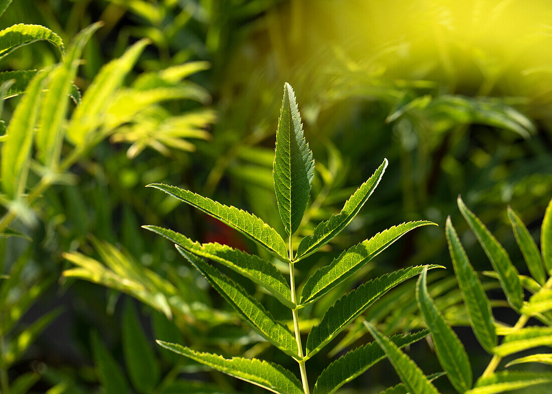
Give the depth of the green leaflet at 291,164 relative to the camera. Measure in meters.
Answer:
About 0.315m from the camera.
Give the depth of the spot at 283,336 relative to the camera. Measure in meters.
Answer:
About 0.354m from the camera.
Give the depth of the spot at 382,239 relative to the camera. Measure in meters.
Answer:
About 0.329m from the camera.
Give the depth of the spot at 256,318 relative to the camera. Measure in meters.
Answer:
About 0.350m from the camera.
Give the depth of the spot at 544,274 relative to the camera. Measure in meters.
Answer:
About 0.404m from the camera.
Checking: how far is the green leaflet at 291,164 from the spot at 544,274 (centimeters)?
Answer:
It's about 17.2cm.
